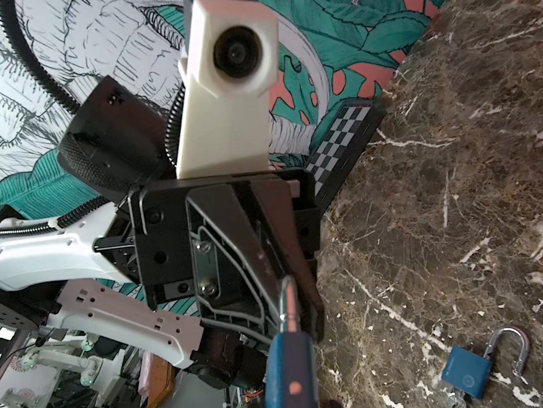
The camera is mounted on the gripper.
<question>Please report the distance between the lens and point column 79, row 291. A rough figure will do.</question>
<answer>45 centimeters</answer>
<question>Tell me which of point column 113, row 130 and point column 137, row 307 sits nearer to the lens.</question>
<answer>Point column 113, row 130</answer>
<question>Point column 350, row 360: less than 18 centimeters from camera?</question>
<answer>No</answer>
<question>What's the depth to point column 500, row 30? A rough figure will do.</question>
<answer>51 centimeters</answer>
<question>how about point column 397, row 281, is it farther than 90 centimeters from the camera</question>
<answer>No</answer>
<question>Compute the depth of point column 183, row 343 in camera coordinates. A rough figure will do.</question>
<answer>48 centimeters</answer>
